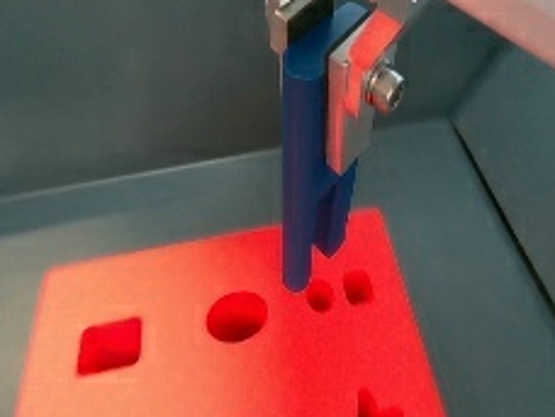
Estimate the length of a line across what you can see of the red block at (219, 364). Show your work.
Physical span ~ 23.1 cm
Endpoints: (27, 364), (427, 364)
Span in pixels = 427 - 27 = 400 px
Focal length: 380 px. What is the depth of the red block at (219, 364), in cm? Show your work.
Distance from the camera = focal length * physical span / span in pixels = 380 * 23.1 / 400 = 21.9 cm
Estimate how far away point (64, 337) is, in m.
0.223
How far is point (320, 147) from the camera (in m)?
0.140
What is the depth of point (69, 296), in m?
0.237
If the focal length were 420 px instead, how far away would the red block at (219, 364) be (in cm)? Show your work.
Distance from the camera = focal length * physical span / span in pixels = 420 * 23.1 / 400 = 24.3 cm
